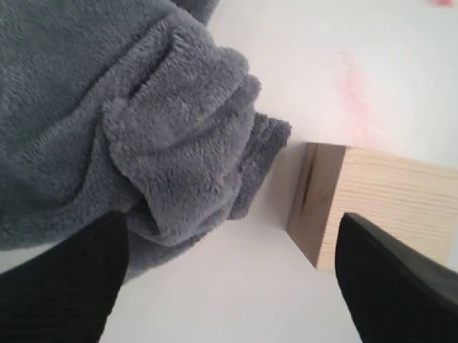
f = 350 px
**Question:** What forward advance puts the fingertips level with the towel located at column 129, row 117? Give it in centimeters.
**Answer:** 7.8 centimeters.

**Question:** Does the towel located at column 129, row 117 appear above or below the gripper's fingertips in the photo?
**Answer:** Above.

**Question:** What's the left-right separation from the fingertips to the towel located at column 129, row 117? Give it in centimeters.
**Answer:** 5.2 centimeters left.

